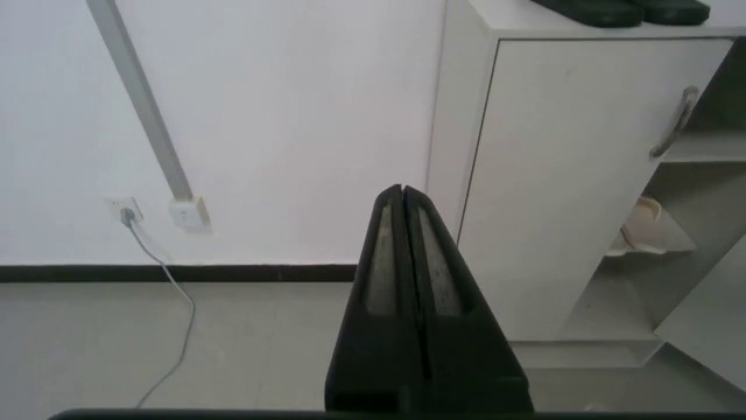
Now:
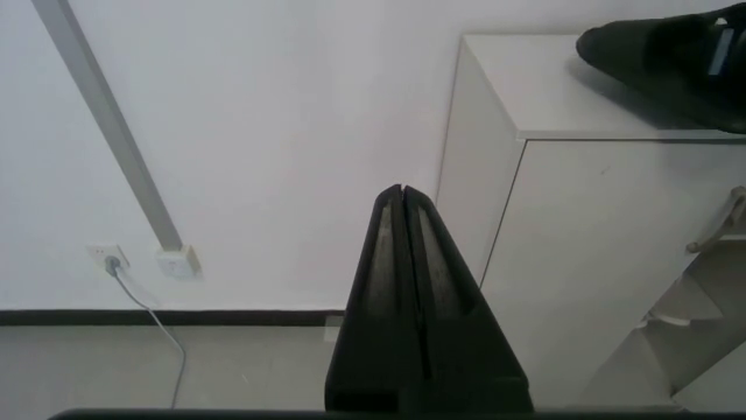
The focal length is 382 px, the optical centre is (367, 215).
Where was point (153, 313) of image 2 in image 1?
[166, 268]
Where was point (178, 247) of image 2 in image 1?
[189, 198]
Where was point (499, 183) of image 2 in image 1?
[477, 84]
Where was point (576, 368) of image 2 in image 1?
[560, 292]
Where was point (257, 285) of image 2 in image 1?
[262, 238]
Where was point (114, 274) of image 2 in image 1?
[129, 226]
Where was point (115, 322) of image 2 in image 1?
[129, 279]
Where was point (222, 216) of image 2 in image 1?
[230, 165]
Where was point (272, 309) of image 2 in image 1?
[277, 264]
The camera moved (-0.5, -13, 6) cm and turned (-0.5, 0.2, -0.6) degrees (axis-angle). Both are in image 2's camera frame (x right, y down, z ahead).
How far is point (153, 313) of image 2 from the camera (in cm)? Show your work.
Match in image 1: (166, 268)
Lens distortion: small
Corrected for the turn = (166, 268) rotated by (0.5, -0.2, 0.6) degrees = (164, 263)
Disparity in y = 263 − 313 = -50 px
Pixels from centre = 263 − 215 = 48 px
Depth = (focal length × move down − pixels from centre × move ahead) / disparity = (382 × (-13) − 48 × 6) / (-50) = (-4966 − 288) / (-50) = -5254 / (-50) = 105.1 cm
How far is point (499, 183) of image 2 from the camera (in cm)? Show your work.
Match in image 1: (477, 84)
Lens distortion: small
Corrected for the turn = (477, 84) rotated by (0.5, -0.2, 0.6) degrees = (477, 82)
Disparity in y = 82 − 183 = -101 px
Pixels from centre = 82 − 215 = -133 px
Depth = (focal length × move down − pixels from centre × move ahead) / disparity = (382 × (-13) − (-133) × 6) / (-101) = (-4966 − (-798)) / (-101) = -4168 / (-101) = 41.3 cm
